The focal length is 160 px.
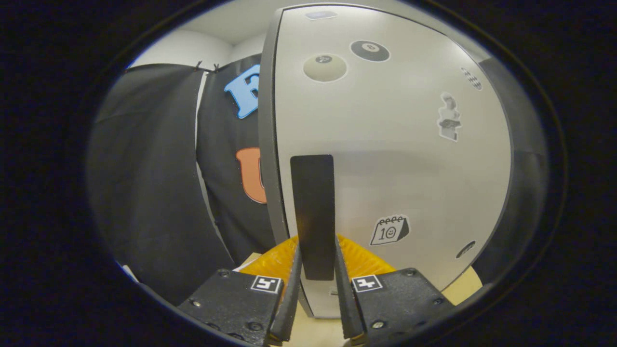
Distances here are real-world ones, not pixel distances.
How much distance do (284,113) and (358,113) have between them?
77mm

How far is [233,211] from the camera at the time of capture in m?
0.779

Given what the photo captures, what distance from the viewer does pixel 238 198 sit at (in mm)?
771

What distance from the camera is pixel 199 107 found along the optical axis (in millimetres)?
713

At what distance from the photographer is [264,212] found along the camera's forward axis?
0.764 metres

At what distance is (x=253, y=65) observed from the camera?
668 millimetres

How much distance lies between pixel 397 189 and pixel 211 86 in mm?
1189

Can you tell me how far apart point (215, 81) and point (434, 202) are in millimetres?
1250

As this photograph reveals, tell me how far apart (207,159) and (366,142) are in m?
0.908

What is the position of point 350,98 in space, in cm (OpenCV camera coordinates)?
(3.9, -9.2, 14.0)

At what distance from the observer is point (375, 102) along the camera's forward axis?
5.40 inches

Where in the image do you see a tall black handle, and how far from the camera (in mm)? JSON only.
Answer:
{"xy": [313, 207], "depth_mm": 114}

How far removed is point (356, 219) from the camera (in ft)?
0.524

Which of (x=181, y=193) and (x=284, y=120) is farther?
(x=181, y=193)

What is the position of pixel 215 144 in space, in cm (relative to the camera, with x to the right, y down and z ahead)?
(-55.6, -20.5, 74.4)

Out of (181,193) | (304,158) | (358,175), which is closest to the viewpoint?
(304,158)

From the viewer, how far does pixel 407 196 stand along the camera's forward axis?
148mm

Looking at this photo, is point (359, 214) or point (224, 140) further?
point (224, 140)
